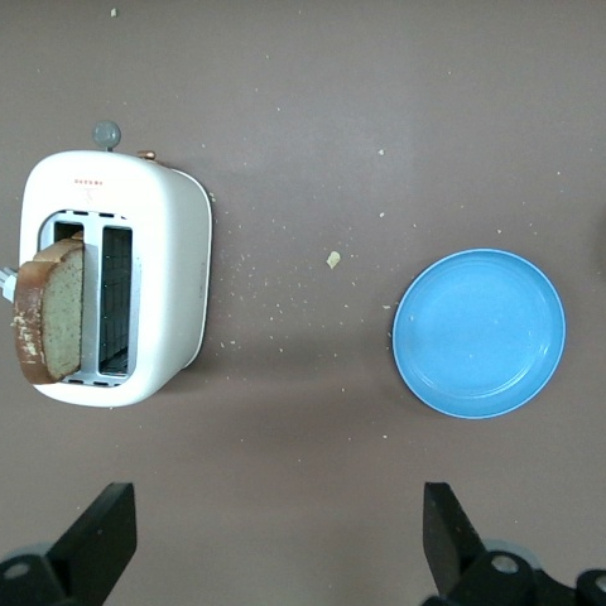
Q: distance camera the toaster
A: Estimated at 40 cm.
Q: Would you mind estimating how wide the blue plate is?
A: 20 cm or so.
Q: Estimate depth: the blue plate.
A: I'd estimate 57 cm.
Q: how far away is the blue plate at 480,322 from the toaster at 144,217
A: Straight line: 39 cm.
